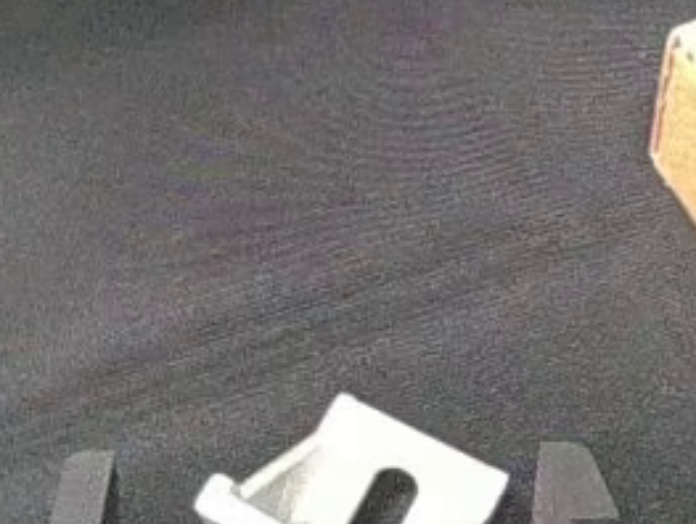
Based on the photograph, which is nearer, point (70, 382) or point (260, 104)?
point (70, 382)

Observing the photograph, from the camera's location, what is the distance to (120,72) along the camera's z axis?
26.8cm

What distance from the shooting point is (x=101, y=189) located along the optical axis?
0.249 metres

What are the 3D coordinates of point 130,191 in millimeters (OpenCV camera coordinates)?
(-52, -17, 248)

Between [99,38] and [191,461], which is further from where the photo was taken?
[99,38]

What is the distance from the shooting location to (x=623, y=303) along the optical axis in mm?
222

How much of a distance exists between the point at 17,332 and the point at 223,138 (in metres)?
0.067

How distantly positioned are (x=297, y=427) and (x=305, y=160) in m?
0.066

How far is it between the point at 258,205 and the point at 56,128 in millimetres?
60

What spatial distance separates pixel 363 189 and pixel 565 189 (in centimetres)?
4.5

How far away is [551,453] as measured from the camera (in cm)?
16.2

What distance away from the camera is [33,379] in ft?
0.734

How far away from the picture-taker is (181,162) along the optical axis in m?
0.251

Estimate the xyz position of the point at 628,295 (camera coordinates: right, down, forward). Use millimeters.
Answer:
(57, 6, 223)

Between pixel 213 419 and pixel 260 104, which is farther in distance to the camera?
pixel 260 104

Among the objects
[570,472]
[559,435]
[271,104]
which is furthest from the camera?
[271,104]

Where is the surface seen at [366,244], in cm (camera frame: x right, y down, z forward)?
(0.4, -0.4, 23.5)

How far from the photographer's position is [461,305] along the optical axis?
22.5cm

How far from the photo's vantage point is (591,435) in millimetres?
208

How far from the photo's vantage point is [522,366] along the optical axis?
8.54 inches

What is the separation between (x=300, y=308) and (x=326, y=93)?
6.0cm

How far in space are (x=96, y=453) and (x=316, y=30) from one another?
149 millimetres

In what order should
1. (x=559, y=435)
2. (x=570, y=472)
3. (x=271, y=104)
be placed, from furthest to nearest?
(x=271, y=104), (x=559, y=435), (x=570, y=472)
